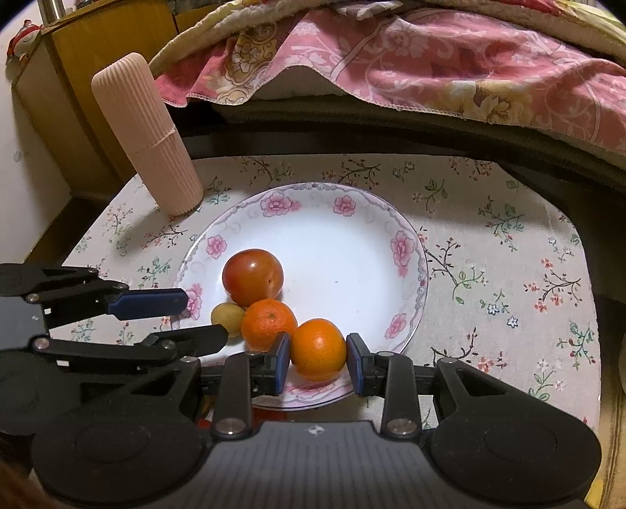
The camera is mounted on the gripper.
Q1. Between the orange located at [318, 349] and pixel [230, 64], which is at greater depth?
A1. My answer is pixel [230, 64].

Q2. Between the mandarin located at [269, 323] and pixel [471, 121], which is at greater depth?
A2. My answer is pixel [471, 121].

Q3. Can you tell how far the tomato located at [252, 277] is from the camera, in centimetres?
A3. 18.4 centimetres or so.

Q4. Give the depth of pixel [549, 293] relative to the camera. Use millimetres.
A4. Looks like 173 millimetres.

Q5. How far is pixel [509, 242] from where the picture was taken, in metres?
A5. Depth: 0.208 metres.

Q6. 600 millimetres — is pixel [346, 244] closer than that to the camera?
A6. yes

